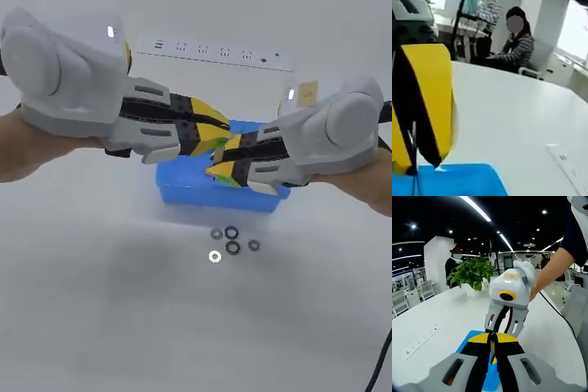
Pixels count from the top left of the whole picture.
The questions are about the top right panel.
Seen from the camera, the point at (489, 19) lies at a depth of 199 cm.
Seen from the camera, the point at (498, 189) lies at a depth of 18 cm.
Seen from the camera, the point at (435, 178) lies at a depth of 17 cm.
